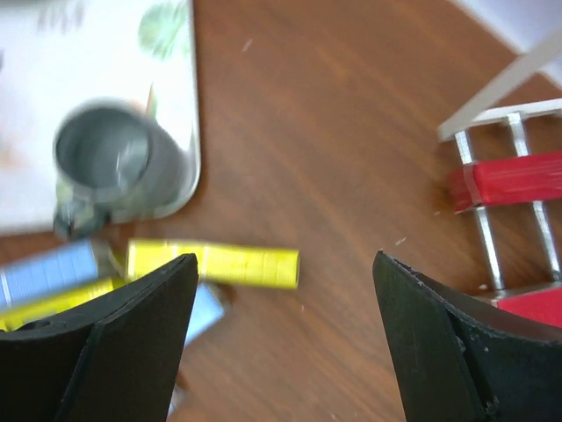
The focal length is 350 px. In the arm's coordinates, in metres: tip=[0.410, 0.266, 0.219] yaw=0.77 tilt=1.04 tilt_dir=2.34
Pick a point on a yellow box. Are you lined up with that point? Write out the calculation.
Yellow box: pixel (229, 264)
Where the gripper would land if lowered vertically: (287, 266)
Error right in the image ≈ -0.052 m
Error up in the image ≈ 0.002 m
Image right, in the arm's axes = (cos(yaw), sin(yaw)) = (cos(0.77), sin(0.77)) = (0.718, 0.696)
Image up, in the arm's axes = (-sin(yaw), cos(yaw)) = (-0.696, 0.718)
Move = error right · image right + error up · image up = -0.052 · (0.718, 0.696) + 0.002 · (-0.696, 0.718) = (-0.039, -0.035) m
Target = tip + move = (0.410, 0.266) + (-0.039, -0.035) = (0.371, 0.231) m
Length of the move = √((-0.039)² + (-0.035)²) = 0.052 m
Lined up (within 0.02 m)? 0.052 ≥ 0.02, so no
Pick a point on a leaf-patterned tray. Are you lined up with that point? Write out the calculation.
Leaf-patterned tray: pixel (71, 53)
Where the gripper would land if lowered vertically: (287, 266)
Error right in the image ≈ -0.239 m
Error up in the image ≈ 0.233 m
Image right, in the arm's axes = (cos(yaw), sin(yaw)) = (cos(0.77), sin(0.77)) = (0.718, 0.696)
Image up, in the arm's axes = (-sin(yaw), cos(yaw)) = (-0.696, 0.718)
Move = error right · image right + error up · image up = -0.239 · (0.718, 0.696) + 0.233 · (-0.696, 0.718) = (-0.334, 0.001) m
Target = tip + move = (0.410, 0.266) + (-0.334, 0.001) = (0.076, 0.267) m
Length of the move = √((-0.334)² + 0.001²) = 0.334 m
Lined up (within 0.02 m)? 0.334 ≥ 0.02, so no
